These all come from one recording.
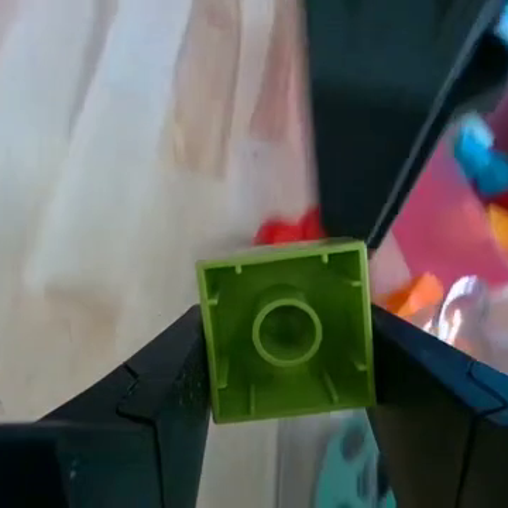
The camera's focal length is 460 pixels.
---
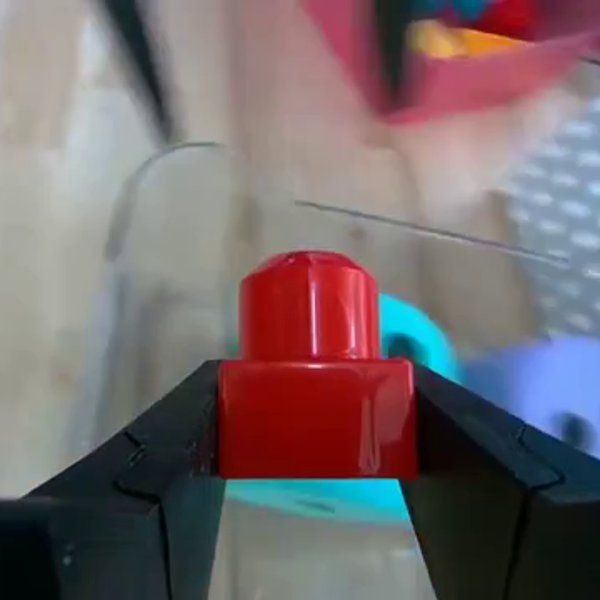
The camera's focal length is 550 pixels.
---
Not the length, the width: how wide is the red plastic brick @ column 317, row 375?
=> 31 mm.
